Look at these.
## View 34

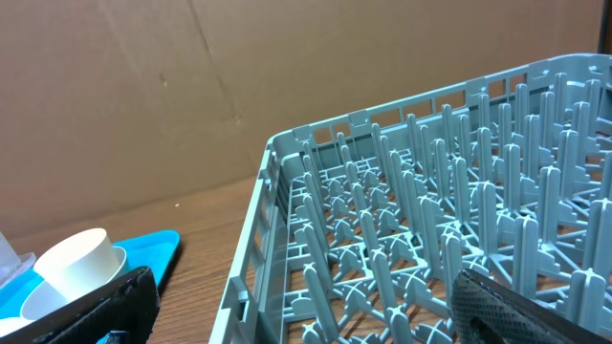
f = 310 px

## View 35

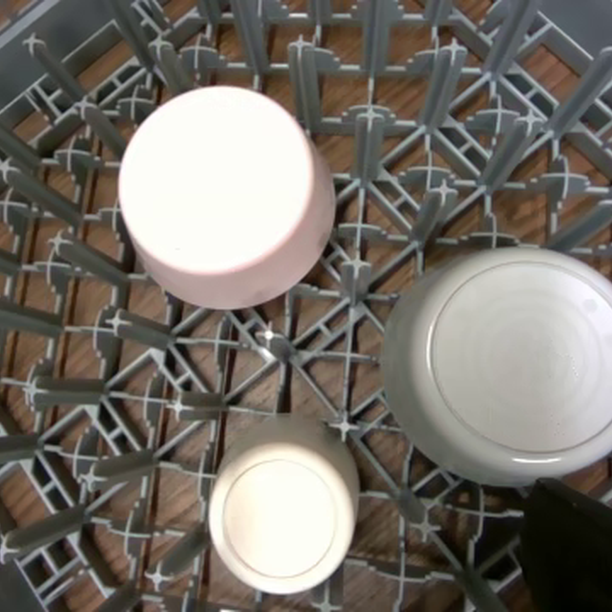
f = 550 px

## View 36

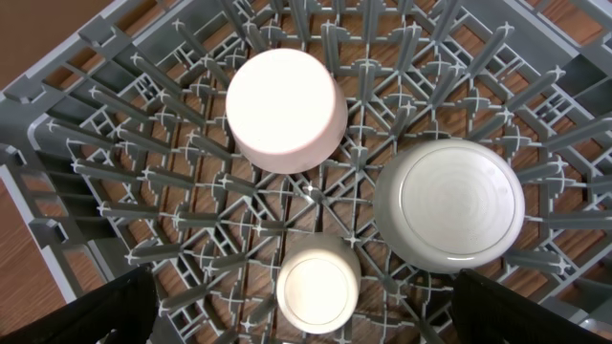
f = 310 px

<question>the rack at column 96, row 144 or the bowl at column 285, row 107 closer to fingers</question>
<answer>It would be the bowl.</answer>
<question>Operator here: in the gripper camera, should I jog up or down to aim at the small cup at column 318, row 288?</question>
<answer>Needs to go down.</answer>
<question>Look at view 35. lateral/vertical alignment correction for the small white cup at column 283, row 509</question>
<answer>1.0 centimeters to the right and 9.2 centimeters down should do it.</answer>
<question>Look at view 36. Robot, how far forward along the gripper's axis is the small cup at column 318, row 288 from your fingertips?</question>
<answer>9.0 centimeters ahead.</answer>
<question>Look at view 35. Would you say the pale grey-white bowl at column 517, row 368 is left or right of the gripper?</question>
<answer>I'd say right.</answer>
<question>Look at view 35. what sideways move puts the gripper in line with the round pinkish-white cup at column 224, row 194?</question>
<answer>1.7 centimeters to the left, roughly.</answer>
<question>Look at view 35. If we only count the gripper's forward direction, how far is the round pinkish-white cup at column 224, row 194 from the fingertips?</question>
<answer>About 19.3 centimeters.</answer>
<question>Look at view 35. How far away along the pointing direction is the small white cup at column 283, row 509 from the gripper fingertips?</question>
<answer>About 9.1 centimeters along the axis.</answer>
